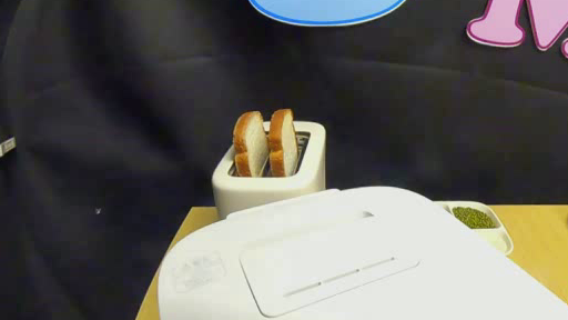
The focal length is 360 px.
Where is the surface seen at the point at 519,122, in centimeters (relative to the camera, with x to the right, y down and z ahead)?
(43.0, -9.7, 55.9)

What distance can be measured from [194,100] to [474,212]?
531 mm

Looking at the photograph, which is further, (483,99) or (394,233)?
(483,99)

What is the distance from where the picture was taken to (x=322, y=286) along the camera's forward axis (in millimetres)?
192

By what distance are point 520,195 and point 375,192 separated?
1.749ft

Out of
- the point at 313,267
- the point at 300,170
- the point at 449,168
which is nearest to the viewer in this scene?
the point at 313,267

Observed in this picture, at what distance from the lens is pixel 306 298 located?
184mm

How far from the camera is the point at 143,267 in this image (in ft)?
2.514

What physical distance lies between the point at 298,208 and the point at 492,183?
52.0cm

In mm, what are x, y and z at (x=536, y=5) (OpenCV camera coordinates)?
(390, -343, 462)

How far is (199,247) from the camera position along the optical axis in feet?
0.806

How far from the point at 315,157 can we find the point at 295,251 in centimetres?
21.9

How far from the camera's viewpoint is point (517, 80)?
52.7 cm

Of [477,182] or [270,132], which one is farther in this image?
[477,182]

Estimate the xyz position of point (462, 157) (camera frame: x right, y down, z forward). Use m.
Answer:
(0.327, -0.012, 0.601)

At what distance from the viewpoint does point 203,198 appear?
27.50 inches

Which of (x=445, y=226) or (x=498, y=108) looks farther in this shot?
(x=498, y=108)

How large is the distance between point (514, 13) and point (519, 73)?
0.431ft

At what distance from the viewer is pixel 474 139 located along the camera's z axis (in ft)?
1.913

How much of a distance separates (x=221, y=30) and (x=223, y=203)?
0.330 m

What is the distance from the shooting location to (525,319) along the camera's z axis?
0.447 ft

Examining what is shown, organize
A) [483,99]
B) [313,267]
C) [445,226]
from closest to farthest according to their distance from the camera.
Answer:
[313,267] < [445,226] < [483,99]

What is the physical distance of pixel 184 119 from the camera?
0.623 meters
